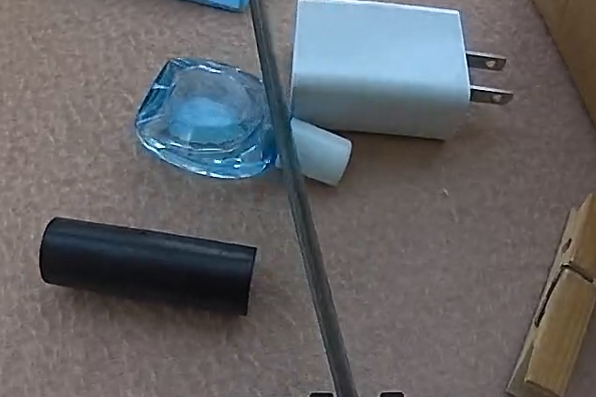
With x set to the white charger plug's center column, would img[:, :x] contain the dark cylinder at (x=125, y=261)'s center? Yes
Imagine a barrier running down the left edge of the frame. Which would be nearer to it sideways, the dark cylinder at (x=125, y=261) or the white charger plug? The dark cylinder
